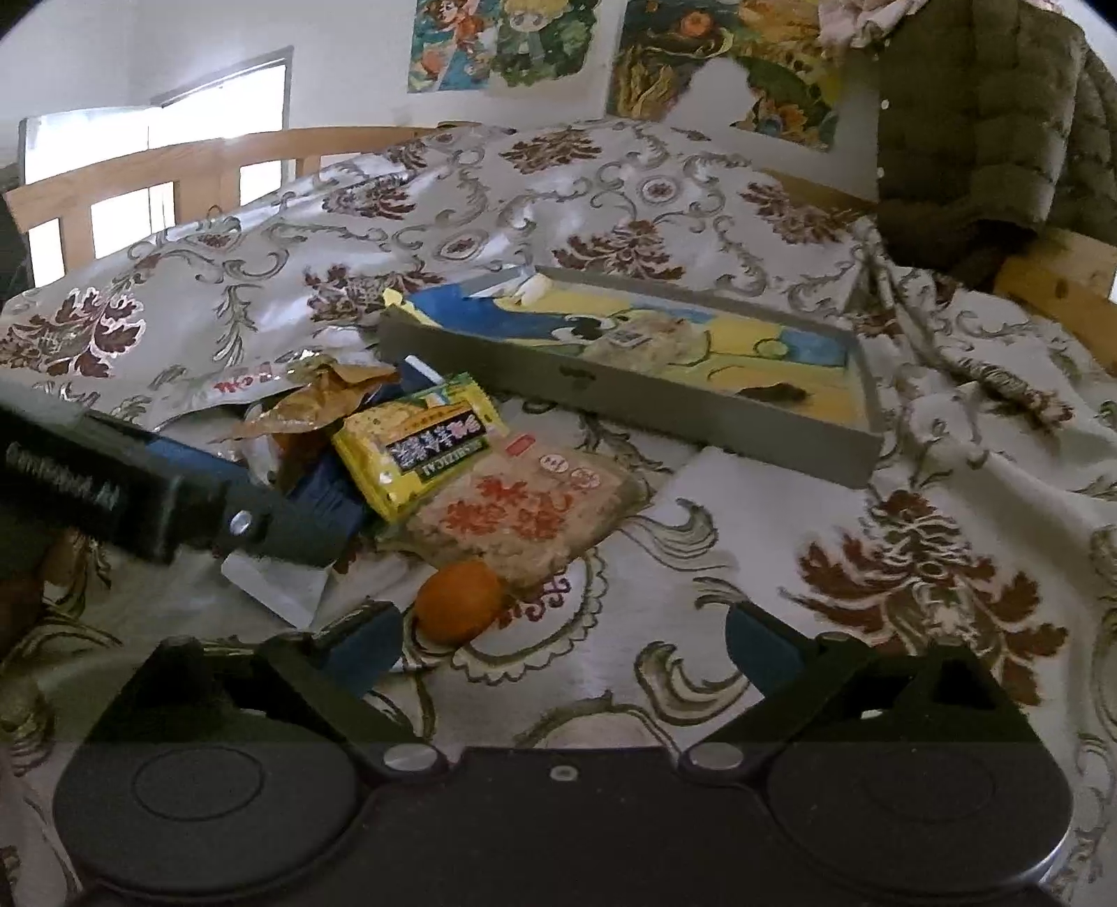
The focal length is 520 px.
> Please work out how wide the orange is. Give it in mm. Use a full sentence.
A grasp on the orange requires a jaw opening of about 37 millimetres.
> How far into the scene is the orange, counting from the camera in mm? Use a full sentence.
The orange appears at a camera distance of 187 millimetres.
